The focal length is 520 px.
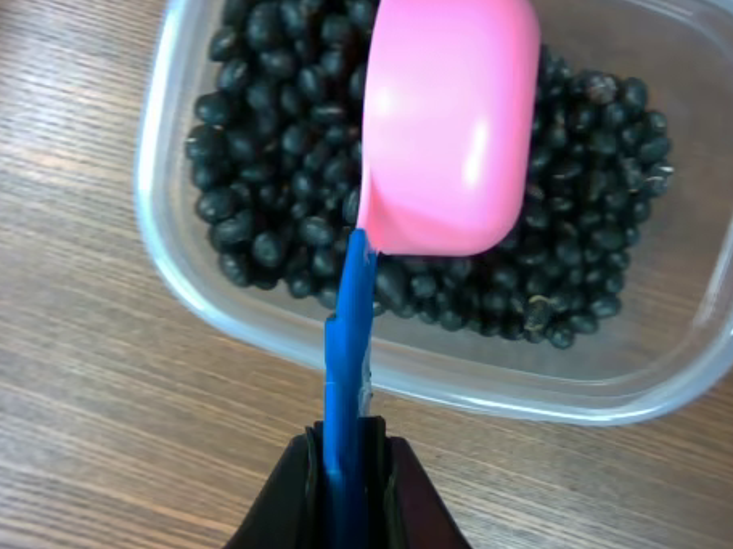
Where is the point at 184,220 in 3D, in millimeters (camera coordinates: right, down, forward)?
(-47, -14, 132)

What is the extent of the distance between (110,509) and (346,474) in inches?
7.29

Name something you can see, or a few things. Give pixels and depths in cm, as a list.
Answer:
- blue handle (354, 328): 8.8 cm

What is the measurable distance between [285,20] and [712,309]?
0.619 ft

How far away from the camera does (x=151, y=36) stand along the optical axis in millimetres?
192

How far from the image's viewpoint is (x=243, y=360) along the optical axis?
20.7 centimetres

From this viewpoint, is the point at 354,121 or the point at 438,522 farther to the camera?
the point at 354,121

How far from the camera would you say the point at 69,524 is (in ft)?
0.705

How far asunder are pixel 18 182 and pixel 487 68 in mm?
183

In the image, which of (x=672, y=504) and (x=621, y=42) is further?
(x=672, y=504)

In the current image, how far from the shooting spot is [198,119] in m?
0.133

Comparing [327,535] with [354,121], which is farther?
[354,121]

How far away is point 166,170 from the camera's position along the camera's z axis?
128 millimetres

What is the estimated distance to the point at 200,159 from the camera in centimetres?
13.2

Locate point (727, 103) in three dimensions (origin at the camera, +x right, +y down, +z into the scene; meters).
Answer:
(0.135, -0.064, 0.196)

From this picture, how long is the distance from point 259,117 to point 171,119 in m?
0.025

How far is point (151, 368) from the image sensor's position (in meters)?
0.207

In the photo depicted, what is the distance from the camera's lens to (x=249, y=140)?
140 millimetres
